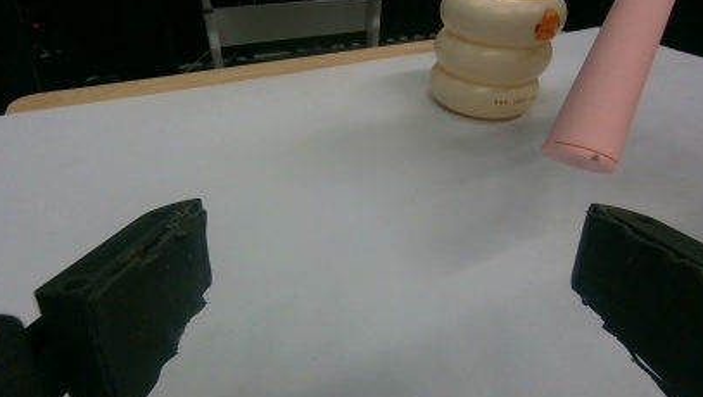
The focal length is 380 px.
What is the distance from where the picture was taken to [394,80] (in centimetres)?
40.9

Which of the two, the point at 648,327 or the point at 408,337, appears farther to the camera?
the point at 408,337

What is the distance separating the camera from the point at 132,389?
6.3cm

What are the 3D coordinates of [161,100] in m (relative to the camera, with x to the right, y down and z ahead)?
(-0.179, -0.092, 0.356)

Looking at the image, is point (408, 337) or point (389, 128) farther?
point (389, 128)

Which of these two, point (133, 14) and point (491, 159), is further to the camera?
point (133, 14)

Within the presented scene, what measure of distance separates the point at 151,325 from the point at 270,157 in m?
0.224

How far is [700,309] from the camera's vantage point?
0.200 ft

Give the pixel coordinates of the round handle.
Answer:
(608, 76)

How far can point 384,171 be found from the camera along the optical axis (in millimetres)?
275

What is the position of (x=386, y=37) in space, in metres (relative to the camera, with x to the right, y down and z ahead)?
(0.209, -0.973, 2.262)

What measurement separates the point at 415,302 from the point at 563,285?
0.082m

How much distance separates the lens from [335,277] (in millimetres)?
199

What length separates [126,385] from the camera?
0.203ft

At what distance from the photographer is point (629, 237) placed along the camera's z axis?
73mm

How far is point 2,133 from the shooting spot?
0.989ft

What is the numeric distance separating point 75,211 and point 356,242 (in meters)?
0.177

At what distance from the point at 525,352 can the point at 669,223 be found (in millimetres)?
154
